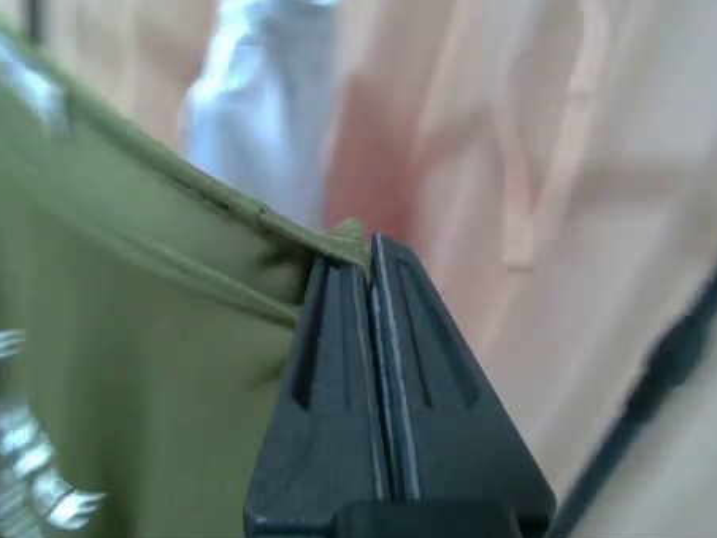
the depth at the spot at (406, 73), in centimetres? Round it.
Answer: About 71 cm.
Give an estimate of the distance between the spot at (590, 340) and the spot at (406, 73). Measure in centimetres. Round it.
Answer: 46 cm or so.
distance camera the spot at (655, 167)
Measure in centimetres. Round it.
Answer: Its depth is about 66 cm.
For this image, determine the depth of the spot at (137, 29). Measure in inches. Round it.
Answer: Approximately 32 in.
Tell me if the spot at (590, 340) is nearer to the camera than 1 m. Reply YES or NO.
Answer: YES
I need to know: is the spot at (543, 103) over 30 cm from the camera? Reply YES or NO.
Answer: YES
